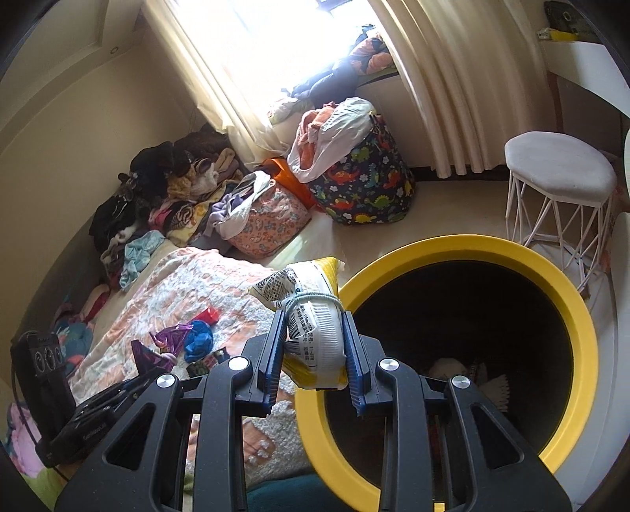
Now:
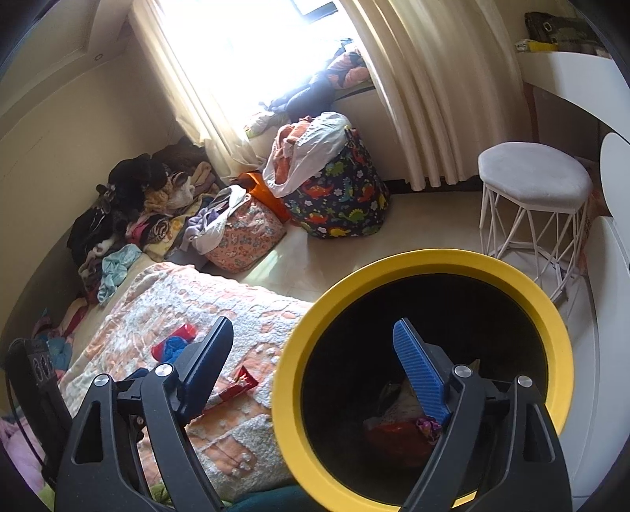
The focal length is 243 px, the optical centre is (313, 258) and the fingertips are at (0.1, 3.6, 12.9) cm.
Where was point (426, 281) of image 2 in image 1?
[454, 267]
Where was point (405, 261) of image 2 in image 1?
[433, 247]
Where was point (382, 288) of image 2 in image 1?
[410, 274]
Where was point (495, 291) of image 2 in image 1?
[522, 279]
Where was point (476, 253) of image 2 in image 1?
[504, 240]
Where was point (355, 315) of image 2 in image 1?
[382, 300]
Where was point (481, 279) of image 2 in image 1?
[509, 266]
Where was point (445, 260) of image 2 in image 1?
[473, 246]
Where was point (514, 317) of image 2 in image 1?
[541, 307]
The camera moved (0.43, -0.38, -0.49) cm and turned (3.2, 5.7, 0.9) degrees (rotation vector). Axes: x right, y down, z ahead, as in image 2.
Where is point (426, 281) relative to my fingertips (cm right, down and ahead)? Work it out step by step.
In image 1: (454, 267)
Lens distortion: too large to triangulate
Depth ~ 24.7 cm
Right of the camera ~ 12.5 cm
Down from the camera ~ 2.5 cm
Offset = (right, down, depth) - fingertips = (12.5, 2.5, 24.7) - (0.1, 3.6, 12.9) = (12.4, -1.1, 11.8) cm
Would closing now pinch that exact spot? no
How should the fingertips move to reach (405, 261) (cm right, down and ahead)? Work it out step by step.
In image 1: (433, 247)
Lens distortion: small
With the camera's turn undone = (433, 247) rotated by (-3.2, -5.7, -0.9) degrees = (404, 259)
Disparity in y = 259 - 261 = -2 px, too small to triangulate
Depth ~ 25.4 cm
Right of the camera ~ 10.1 cm
Down from the camera ~ 0.3 cm
Offset = (right, down, depth) - fingertips = (10.1, 0.3, 25.4) - (0.1, 3.6, 12.9) = (10.0, -3.3, 12.5) cm
Would closing now pinch that exact spot? no
